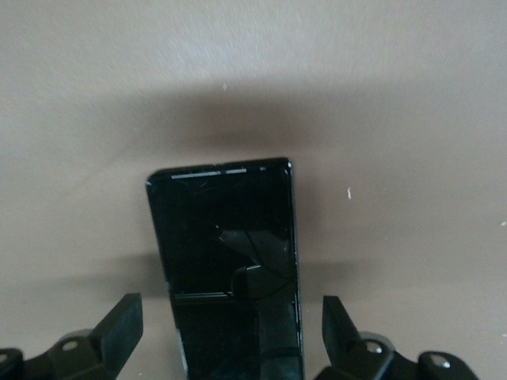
Is the phone located at (226, 269) less than 0.8 centimeters from where the fingers end? True or false? -> false
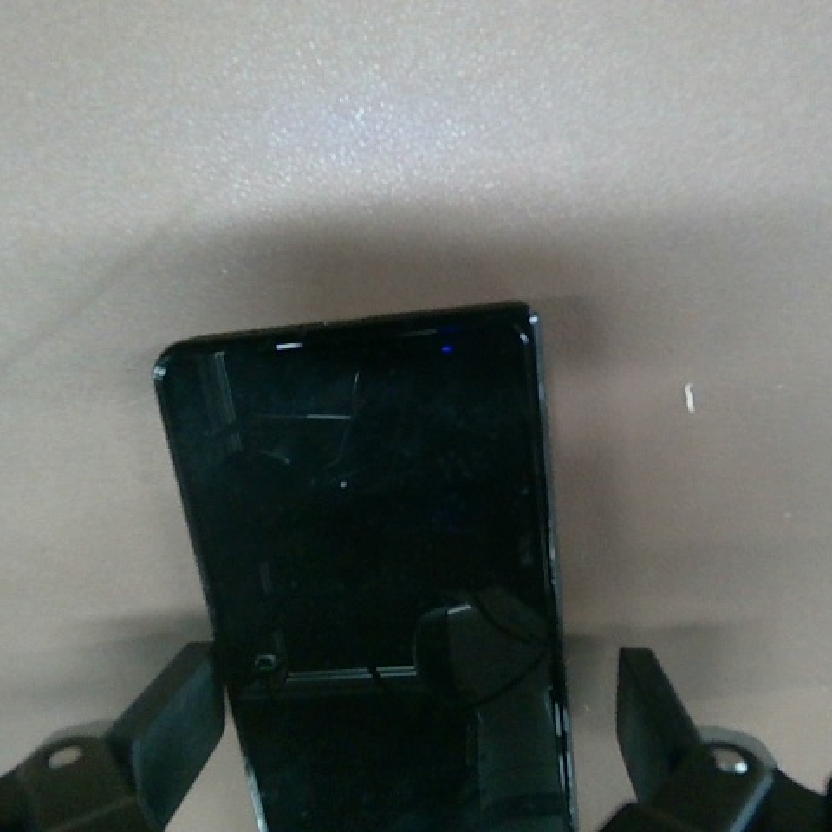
Is the phone located at (361, 484) less than 10 centimeters from where the fingers end? True or false? -> true
